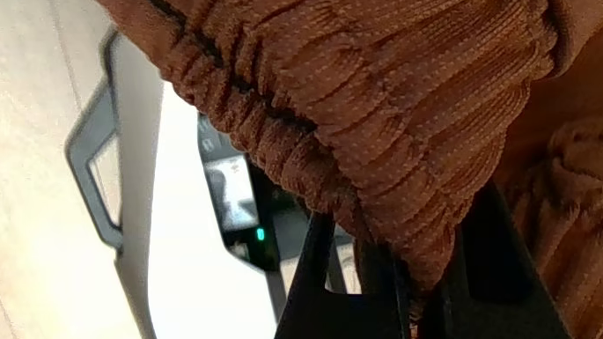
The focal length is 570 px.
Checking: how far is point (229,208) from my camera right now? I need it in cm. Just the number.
70.8

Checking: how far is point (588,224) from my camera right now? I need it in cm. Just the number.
12.2

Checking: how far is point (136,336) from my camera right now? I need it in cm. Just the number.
109.5

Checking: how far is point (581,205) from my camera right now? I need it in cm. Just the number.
12.2

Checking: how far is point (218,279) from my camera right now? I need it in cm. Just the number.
71.5

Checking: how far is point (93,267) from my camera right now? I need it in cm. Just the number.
100.4

